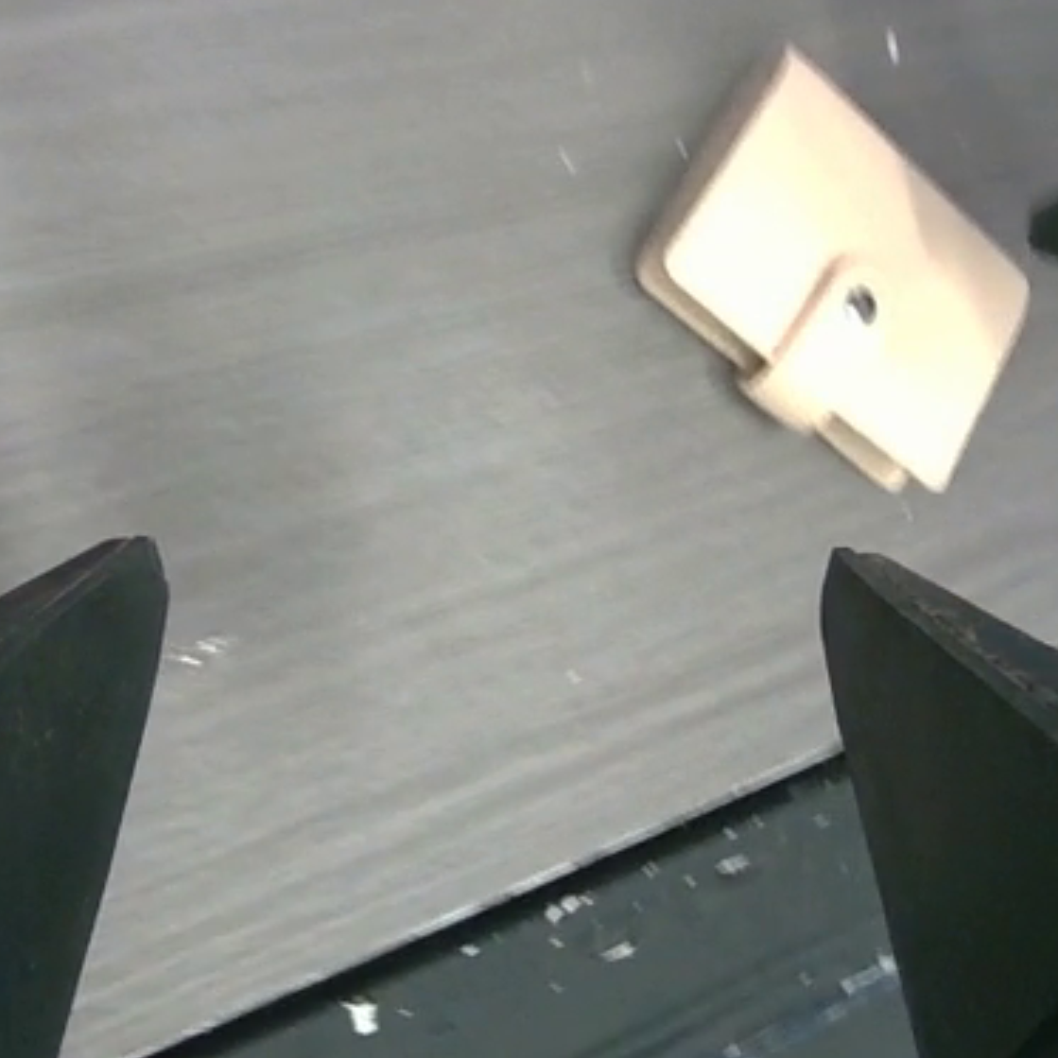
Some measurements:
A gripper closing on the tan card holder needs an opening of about 10.7 cm.
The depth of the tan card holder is 31.3 cm.
